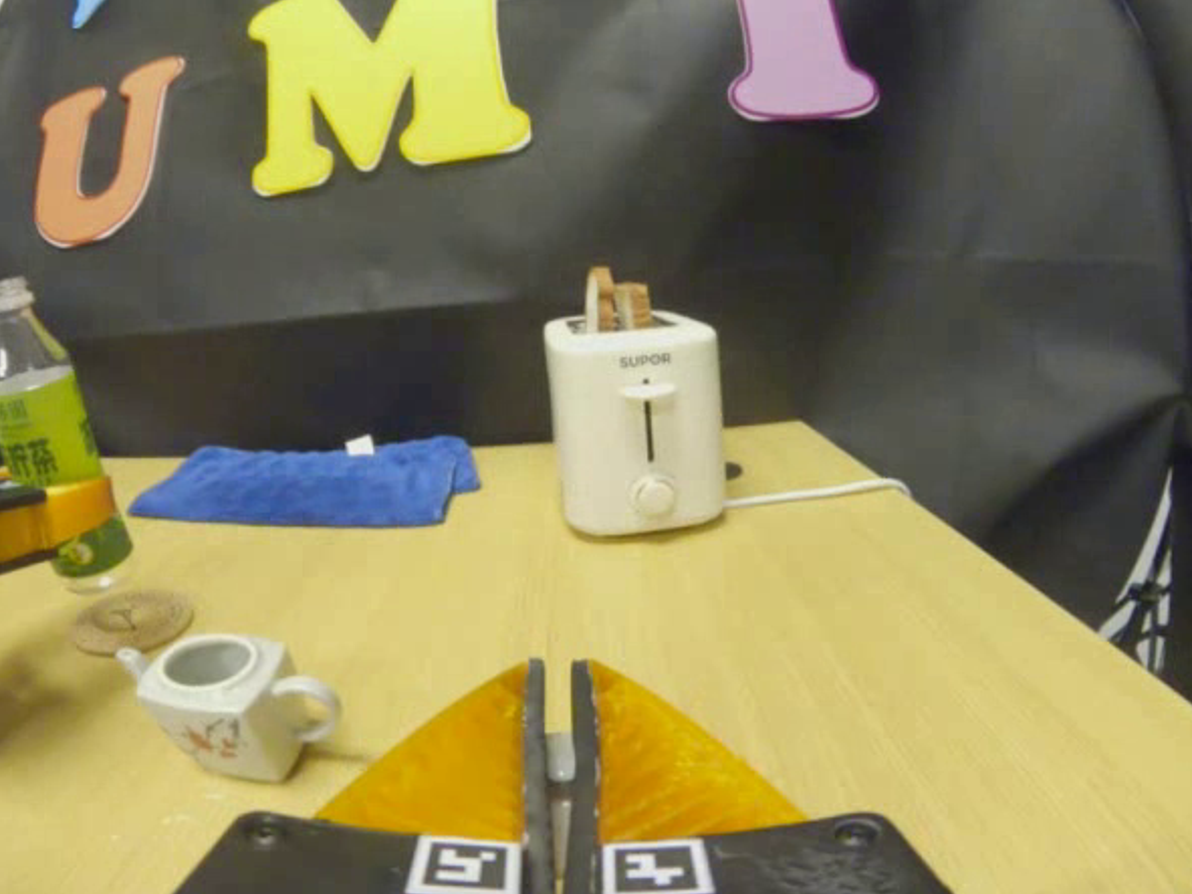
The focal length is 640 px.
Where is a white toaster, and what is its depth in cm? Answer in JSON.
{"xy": [638, 428], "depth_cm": 44.3}
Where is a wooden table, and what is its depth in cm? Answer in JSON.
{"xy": [882, 689], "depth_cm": 24.5}
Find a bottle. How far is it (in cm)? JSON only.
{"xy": [47, 438], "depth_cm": 24.9}
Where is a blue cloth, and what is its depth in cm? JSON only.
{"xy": [309, 483], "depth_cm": 59.0}
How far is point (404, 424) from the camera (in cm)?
72.9
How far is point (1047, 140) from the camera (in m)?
0.490
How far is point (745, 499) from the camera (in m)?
0.503
